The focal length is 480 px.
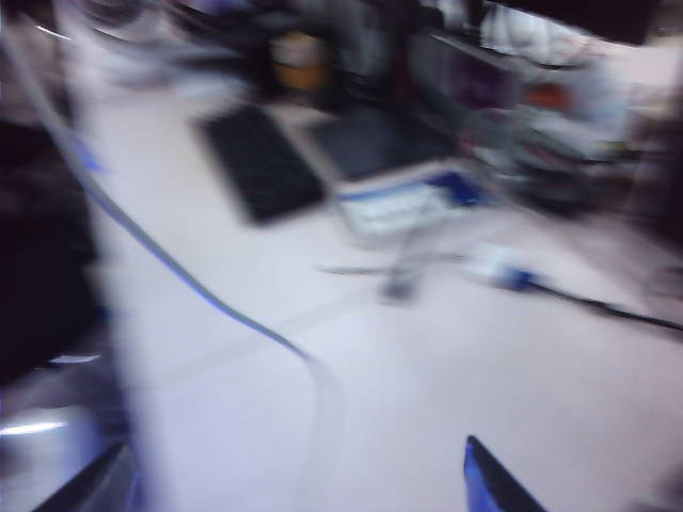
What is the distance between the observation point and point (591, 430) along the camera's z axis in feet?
1.443

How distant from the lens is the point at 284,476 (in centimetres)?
43.7

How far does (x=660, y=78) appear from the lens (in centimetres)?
80.2

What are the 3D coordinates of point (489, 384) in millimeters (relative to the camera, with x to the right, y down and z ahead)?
(142, 130, 486)

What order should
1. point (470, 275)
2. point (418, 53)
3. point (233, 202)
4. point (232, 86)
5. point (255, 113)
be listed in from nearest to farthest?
point (470, 275), point (233, 202), point (418, 53), point (255, 113), point (232, 86)

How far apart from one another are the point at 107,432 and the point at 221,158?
0.488 metres

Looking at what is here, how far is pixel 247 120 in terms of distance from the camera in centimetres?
92.7

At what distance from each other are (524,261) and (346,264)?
0.741 ft

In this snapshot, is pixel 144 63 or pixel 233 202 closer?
pixel 233 202

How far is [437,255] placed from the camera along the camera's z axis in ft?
2.089

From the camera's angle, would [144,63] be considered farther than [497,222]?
Yes

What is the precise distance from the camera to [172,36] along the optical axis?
1.113 meters

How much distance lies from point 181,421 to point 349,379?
173mm

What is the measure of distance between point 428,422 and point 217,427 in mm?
206

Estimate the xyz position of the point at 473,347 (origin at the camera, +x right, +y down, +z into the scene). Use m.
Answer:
(0.135, 0.100, 0.522)

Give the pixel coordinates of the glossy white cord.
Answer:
[128, 218]

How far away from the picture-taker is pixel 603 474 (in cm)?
41.0

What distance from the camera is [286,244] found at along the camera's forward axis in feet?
2.240
